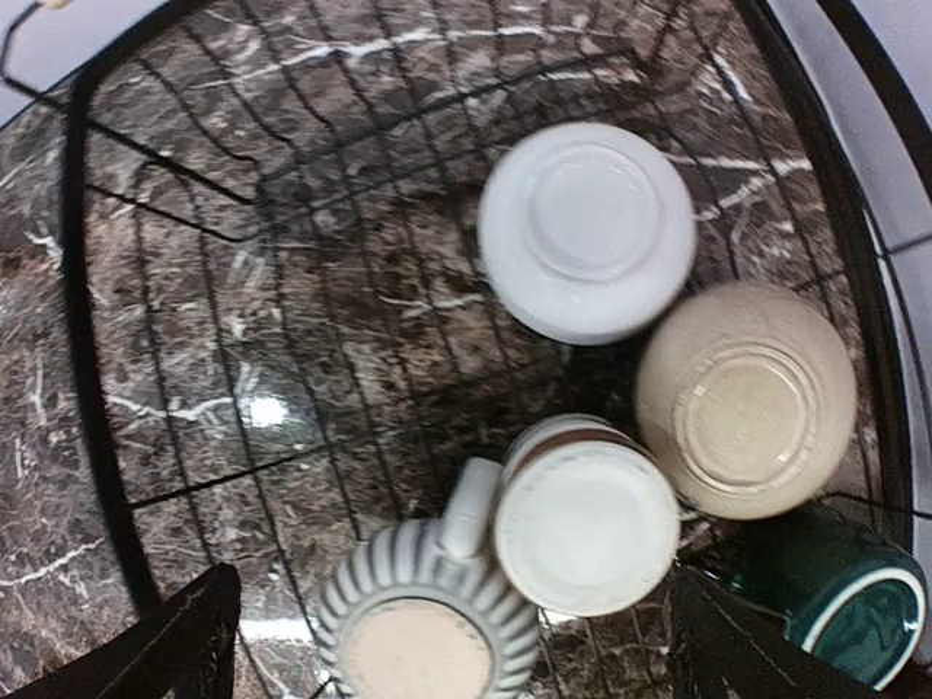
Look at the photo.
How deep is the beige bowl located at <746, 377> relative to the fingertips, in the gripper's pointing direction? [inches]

roughly 3.3 inches

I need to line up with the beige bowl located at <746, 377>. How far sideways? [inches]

right by 4.3 inches

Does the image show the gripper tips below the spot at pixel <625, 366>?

yes

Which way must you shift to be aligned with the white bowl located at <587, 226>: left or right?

right

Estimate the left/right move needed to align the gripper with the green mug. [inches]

right by 6.0 inches

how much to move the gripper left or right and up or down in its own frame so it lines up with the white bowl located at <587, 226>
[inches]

right by 2.2 inches / up by 1.9 inches

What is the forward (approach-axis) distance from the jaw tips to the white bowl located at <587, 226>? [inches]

roughly 5.4 inches

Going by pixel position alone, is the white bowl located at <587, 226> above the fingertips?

yes

